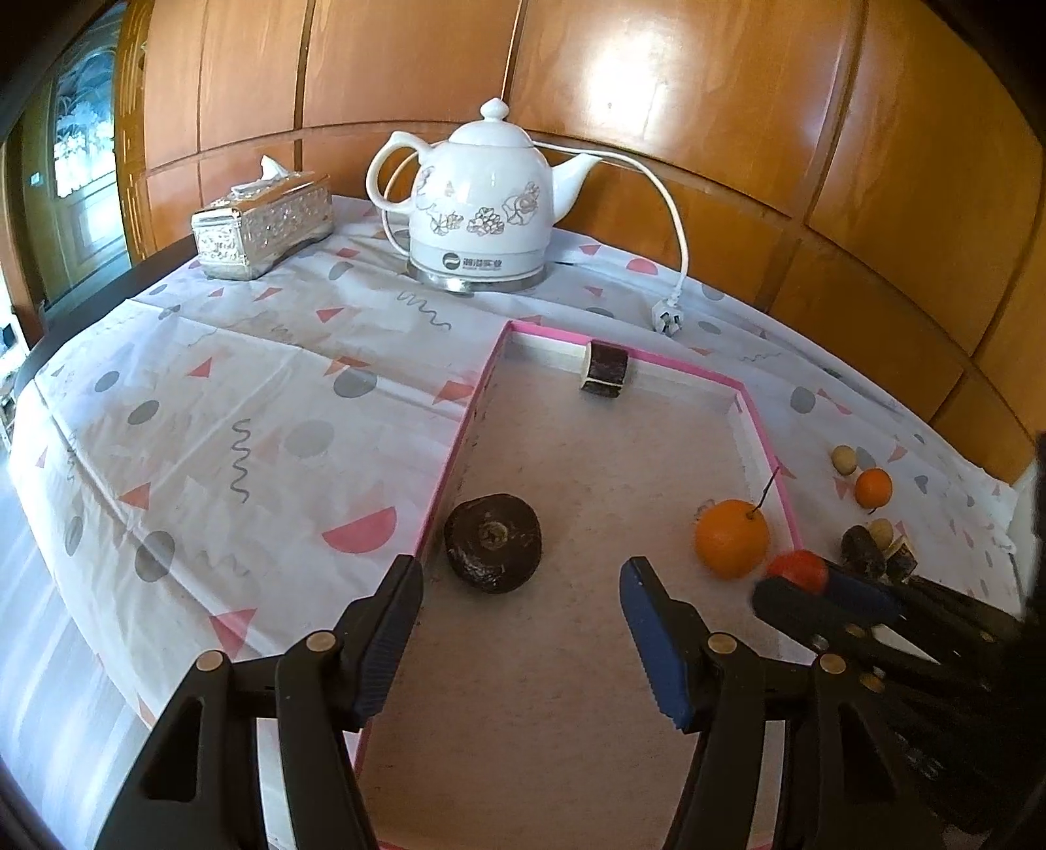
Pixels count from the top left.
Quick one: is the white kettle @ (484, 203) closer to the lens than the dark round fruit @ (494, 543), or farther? farther
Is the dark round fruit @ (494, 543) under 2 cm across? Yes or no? no
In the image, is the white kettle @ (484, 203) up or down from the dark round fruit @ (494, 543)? up
